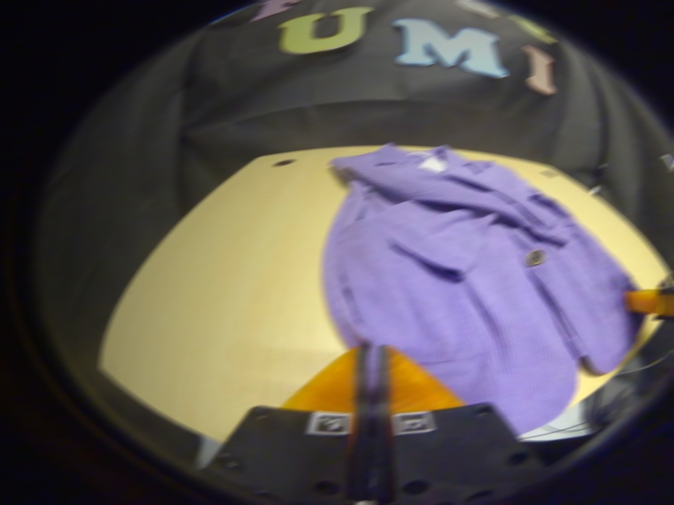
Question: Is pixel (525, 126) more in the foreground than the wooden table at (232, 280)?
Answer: Nope

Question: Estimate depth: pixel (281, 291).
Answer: 229 mm

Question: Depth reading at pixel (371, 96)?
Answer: 598 mm

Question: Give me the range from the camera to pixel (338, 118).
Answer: 682 mm

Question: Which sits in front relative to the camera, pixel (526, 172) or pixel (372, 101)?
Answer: Pixel (526, 172)

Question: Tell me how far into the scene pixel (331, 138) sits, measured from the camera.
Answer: 742 mm

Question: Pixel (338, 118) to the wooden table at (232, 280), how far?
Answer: 738 mm

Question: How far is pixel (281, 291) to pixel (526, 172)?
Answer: 798 mm

